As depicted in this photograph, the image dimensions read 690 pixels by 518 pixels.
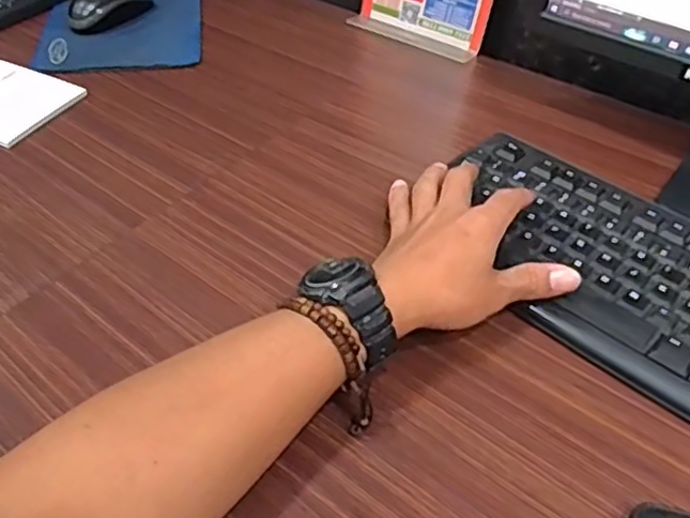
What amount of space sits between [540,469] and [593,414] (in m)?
0.05

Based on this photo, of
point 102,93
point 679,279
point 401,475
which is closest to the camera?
point 401,475

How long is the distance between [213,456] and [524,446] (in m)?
0.18

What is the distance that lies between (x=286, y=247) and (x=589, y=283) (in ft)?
0.68

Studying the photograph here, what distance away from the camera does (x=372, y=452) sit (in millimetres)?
388

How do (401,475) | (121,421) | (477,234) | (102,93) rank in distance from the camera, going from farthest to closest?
1. (102,93)
2. (477,234)
3. (401,475)
4. (121,421)

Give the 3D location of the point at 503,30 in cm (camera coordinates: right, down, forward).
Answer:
(16.1, -24.1, 73.1)

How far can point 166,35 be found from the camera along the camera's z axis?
717mm

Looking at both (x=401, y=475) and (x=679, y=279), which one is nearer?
(x=401, y=475)

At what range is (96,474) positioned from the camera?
11.30 inches

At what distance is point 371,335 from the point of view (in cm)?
37.9

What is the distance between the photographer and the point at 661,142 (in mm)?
634

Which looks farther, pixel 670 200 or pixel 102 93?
pixel 102 93

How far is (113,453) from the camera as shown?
292mm

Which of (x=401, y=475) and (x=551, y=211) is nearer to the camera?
(x=401, y=475)

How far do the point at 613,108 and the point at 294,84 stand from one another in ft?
1.00

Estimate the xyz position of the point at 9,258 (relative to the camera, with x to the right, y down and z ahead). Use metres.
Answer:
(-0.247, 0.000, 0.464)

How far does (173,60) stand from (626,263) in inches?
18.30

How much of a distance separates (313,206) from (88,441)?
11.69 inches

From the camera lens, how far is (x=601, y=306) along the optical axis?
1.505 ft

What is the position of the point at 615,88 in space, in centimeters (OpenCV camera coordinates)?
(26.0, -17.0, 70.6)

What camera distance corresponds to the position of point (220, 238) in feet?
1.66

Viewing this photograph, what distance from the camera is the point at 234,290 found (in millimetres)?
472
